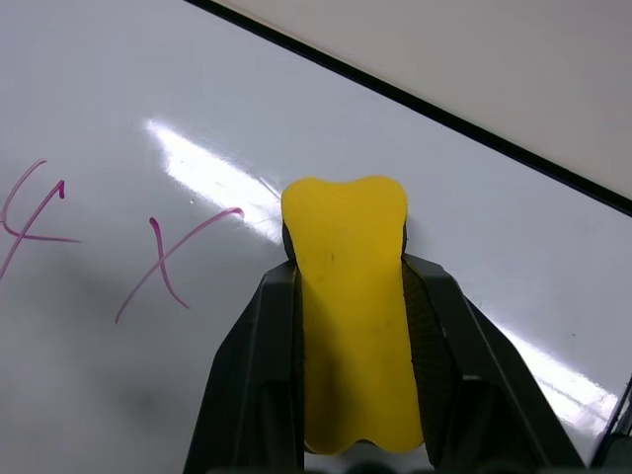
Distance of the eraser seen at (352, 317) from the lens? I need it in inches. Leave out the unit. 3.5
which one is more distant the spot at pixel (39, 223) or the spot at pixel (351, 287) spot at pixel (39, 223)
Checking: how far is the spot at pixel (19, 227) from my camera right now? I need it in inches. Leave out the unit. 5.6
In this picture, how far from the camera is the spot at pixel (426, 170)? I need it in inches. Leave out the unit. 5.3
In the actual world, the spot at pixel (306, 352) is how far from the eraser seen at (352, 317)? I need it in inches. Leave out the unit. 0.5
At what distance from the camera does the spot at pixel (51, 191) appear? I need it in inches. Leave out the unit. 5.7
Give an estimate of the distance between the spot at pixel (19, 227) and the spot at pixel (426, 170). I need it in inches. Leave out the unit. 5.9
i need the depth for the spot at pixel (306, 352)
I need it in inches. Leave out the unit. 3.5
